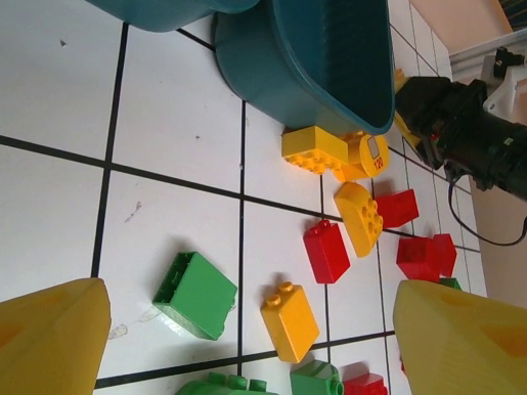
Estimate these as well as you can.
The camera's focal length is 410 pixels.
**Reading the image from right to left, which do you come to first, the green lego seen at (194, 295) or the yellow-orange lego seen at (290, 320)?
Options: the green lego | the yellow-orange lego**
the yellow-orange lego

**If the green lego seen at (194, 295) slides right in the image, does the sideways gap between it and the yellow-orange lego seen at (290, 320) get smaller?
Options: yes | no**
yes

